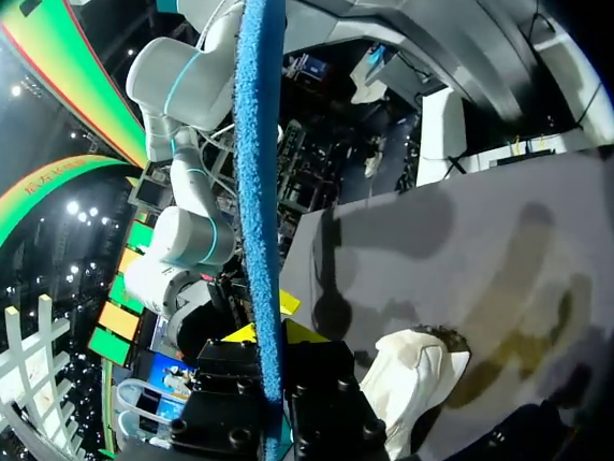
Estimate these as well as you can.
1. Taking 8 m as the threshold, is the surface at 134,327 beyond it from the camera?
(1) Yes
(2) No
(2) No
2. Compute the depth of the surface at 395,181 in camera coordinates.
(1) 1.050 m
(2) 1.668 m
(2) 1.668 m
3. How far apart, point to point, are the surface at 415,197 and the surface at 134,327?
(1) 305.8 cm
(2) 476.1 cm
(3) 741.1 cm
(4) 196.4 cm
(3) 741.1 cm
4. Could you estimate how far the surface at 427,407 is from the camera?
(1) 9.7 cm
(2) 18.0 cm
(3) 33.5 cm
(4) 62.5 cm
(2) 18.0 cm
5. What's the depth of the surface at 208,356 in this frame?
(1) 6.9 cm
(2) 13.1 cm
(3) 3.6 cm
(1) 6.9 cm
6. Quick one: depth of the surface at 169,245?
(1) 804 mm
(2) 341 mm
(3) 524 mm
(2) 341 mm
